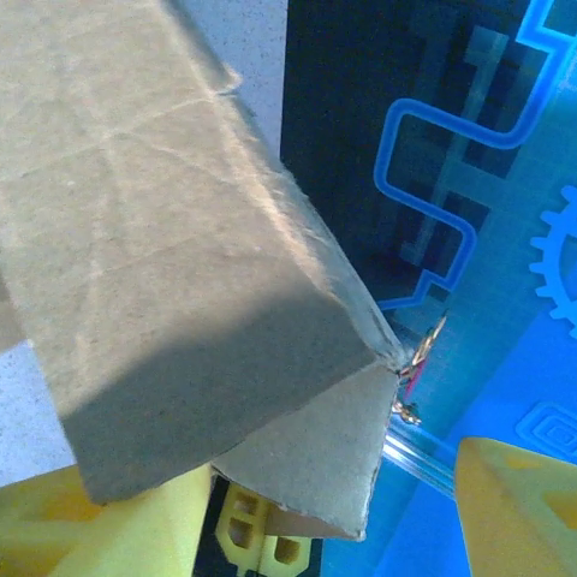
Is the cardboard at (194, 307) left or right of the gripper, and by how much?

2.3 centimetres to the left or so.

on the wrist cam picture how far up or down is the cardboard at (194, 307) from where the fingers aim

Move 3.5 centimetres up.

